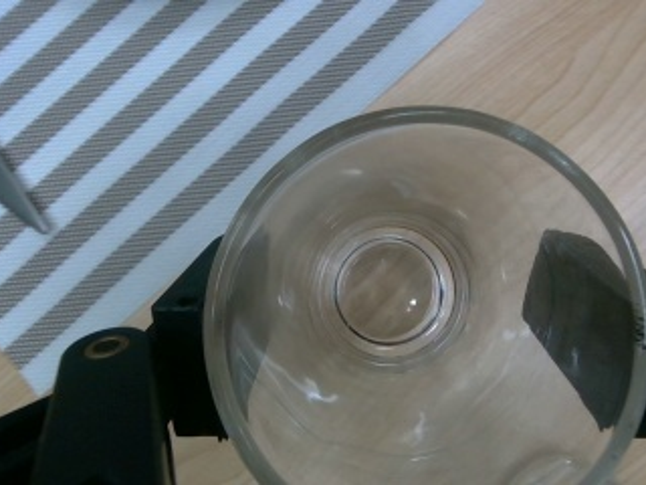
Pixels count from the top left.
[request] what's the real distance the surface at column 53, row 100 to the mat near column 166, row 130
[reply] Approx. 53 mm
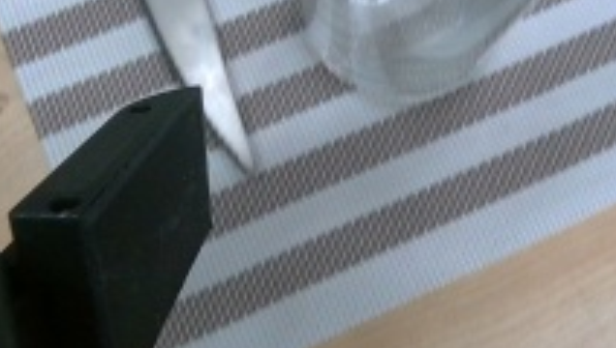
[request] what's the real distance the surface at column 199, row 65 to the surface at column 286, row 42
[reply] Approx. 26 mm
